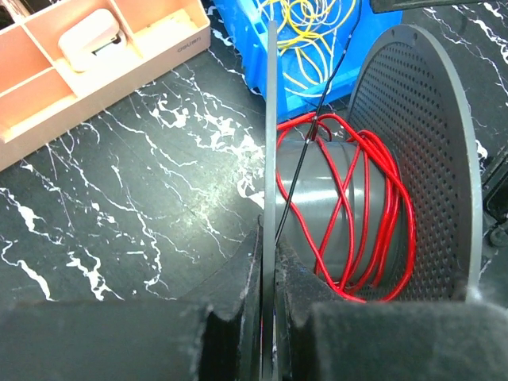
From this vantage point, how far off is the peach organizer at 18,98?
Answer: 33.1 cm
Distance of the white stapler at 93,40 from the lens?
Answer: 34.4 cm
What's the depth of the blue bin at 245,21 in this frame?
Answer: 33.0 cm
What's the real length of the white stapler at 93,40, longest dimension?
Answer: 6.2 cm
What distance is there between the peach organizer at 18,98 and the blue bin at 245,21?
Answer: 23.4 cm
